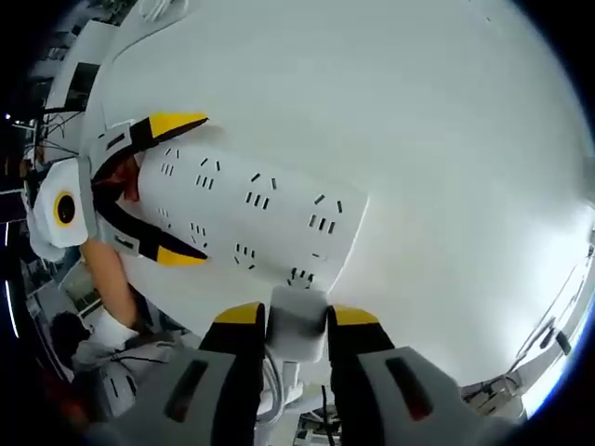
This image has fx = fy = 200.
farther of the point at 407,190 and the point at 214,241:
the point at 214,241
closest to lens, the point at 392,145 or the point at 169,219:
the point at 392,145
d(the point at 265,59, the point at 169,219):
17.3 centimetres
the point at 265,59 depth value:
12.5 centimetres
lens-to-point at 415,269 distance:
14.8 centimetres
the point at 429,184 z-depth:
12.8 centimetres
